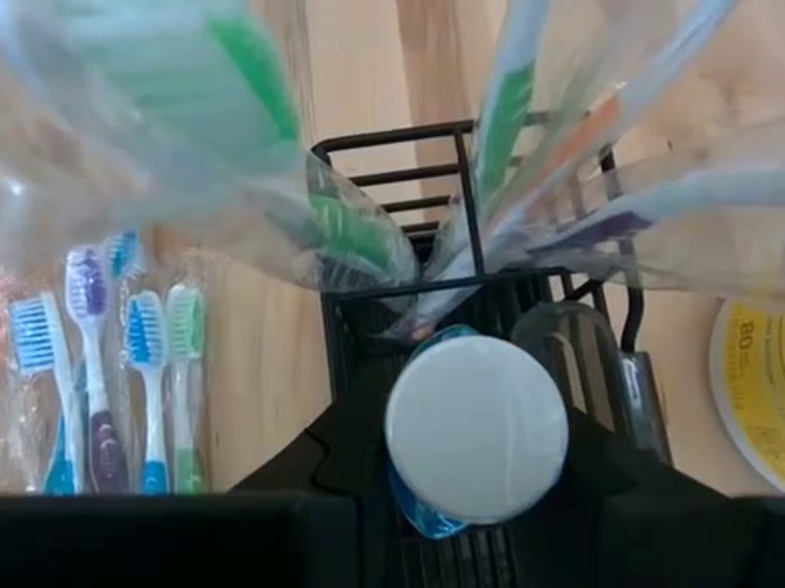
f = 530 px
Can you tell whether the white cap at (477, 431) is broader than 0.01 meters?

yes

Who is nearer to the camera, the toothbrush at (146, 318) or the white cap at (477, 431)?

the white cap

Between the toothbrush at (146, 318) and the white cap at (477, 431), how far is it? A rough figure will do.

16 centimeters

